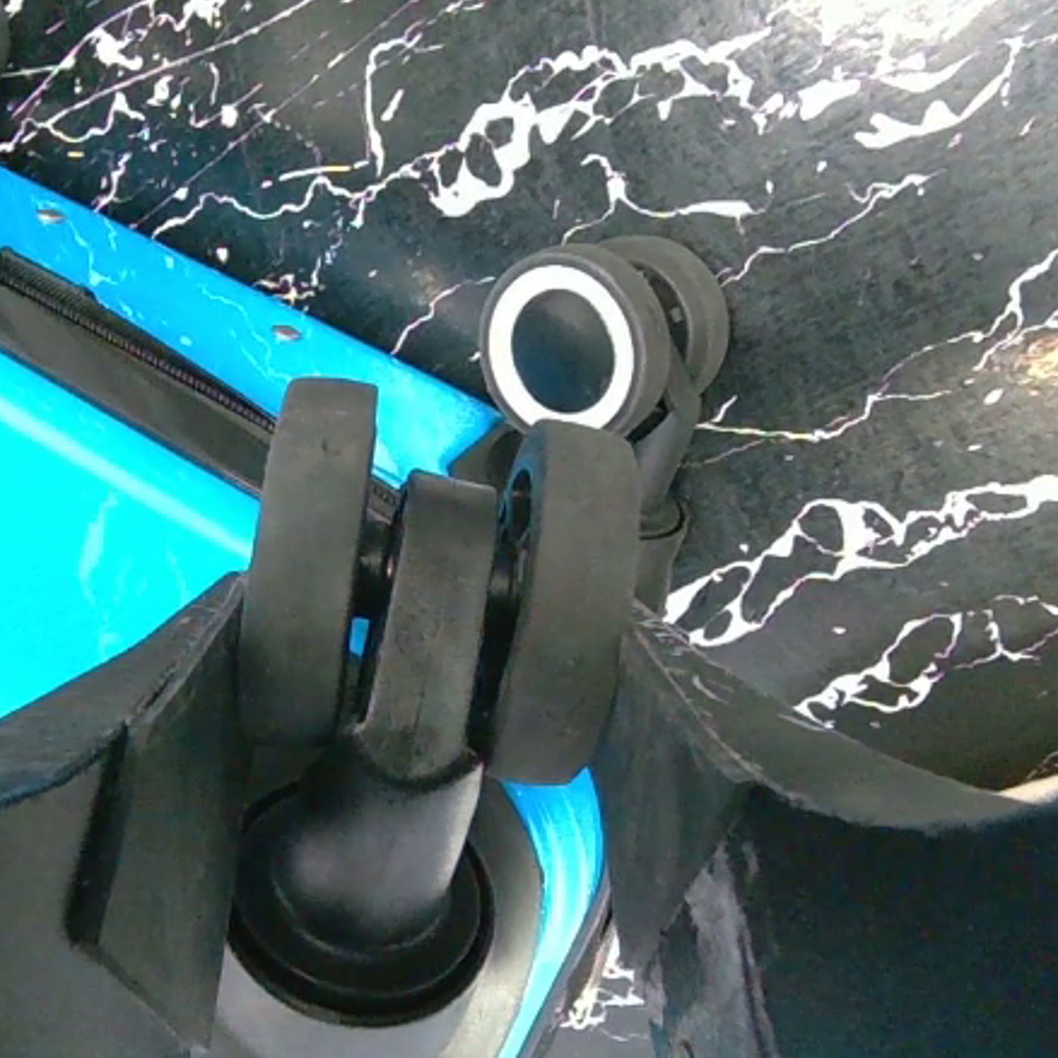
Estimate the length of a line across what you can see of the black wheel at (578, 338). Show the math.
Real span ≈ 4.9 cm
Endpoints: (483, 333), (671, 343)
Apparent span = √((671 − 483)² + (343 − 333)²) = 188 px
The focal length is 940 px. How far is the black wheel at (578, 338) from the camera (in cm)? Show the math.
Depth = focal length × real span / apparent span = 940 × 4.9 / 188 = 24.5 cm
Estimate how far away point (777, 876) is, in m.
0.069
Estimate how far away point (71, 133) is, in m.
0.359
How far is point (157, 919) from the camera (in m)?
0.093
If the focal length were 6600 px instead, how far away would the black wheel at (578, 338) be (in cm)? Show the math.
Depth = focal length × real span / apparent span = 6600 × 4.9 / 188 = 172.0 cm
